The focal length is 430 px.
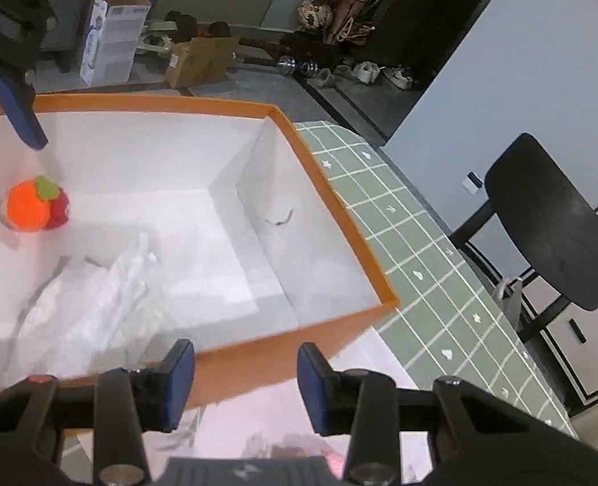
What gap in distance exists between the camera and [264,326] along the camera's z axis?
1.175ft

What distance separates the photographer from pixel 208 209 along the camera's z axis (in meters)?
0.41

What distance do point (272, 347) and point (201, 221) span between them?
19.5cm

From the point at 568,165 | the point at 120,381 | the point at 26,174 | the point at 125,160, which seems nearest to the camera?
the point at 120,381

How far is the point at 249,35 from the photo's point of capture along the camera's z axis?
7.597ft

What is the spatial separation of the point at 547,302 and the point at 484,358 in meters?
1.53

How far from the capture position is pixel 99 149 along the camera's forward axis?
320mm

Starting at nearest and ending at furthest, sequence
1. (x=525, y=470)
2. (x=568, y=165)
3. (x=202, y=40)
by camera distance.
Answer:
(x=525, y=470), (x=568, y=165), (x=202, y=40)

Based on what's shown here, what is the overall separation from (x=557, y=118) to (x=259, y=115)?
1555 millimetres

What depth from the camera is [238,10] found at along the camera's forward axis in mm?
2170

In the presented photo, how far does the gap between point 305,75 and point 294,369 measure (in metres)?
2.30

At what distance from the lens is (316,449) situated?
313 mm

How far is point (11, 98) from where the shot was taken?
0.15 meters

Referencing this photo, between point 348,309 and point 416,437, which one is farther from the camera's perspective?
point 416,437

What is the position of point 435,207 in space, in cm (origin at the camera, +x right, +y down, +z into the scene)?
(65.3, -17.1, 196.6)

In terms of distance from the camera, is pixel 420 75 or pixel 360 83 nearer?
pixel 360 83

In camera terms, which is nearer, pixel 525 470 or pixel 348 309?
pixel 525 470

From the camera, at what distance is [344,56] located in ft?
8.54

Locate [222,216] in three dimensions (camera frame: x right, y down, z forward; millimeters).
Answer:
(-74, -26, 413)

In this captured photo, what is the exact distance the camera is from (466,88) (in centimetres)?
169.1

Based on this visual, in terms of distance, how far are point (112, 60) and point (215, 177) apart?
141.0 cm

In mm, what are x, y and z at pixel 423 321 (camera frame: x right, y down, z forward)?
(142, 88, 466)

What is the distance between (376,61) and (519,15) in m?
1.47
